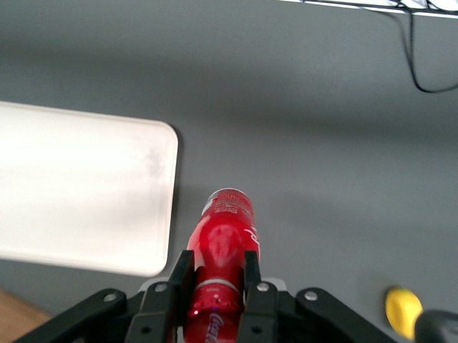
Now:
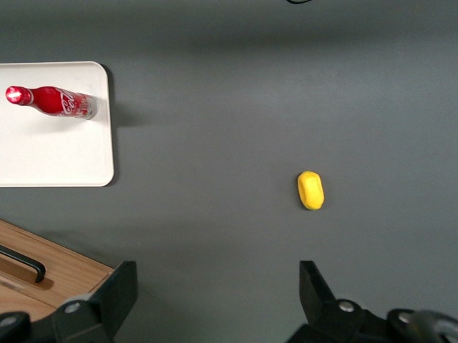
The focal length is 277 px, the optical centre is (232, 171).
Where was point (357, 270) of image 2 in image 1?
out of view
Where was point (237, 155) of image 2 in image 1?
[321, 257]
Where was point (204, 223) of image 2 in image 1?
hidden
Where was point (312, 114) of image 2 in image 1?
[417, 222]
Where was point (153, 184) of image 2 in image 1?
hidden
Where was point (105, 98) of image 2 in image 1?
[171, 169]
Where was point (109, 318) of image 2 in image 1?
on the gripper
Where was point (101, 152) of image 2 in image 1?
[154, 232]
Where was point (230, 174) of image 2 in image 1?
[309, 277]
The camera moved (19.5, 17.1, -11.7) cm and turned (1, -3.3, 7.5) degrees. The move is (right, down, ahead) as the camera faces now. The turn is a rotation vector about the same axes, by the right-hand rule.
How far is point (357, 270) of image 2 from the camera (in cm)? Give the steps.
In image 1: out of view, so can't triangulate
Depth ≈ 61.4 cm
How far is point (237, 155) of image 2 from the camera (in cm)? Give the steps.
In image 1: (321, 257)
Lens distortion: small
Corrected for the turn = (321, 257) rotated by (-1, 3.3, -7.5) degrees = (351, 250)
Disparity in x = 351 - 237 = 114 px
Pixels from centre = 351 - 232 = 119 px
Depth = (focal length · move right - pixels from centre · move ahead) / disparity = (277 · 19.5 - 119 · (-11.7)) / 114 = (5401.5 - (-1392.3)) / 114 = 6793.8 / 114 = 59.6 cm
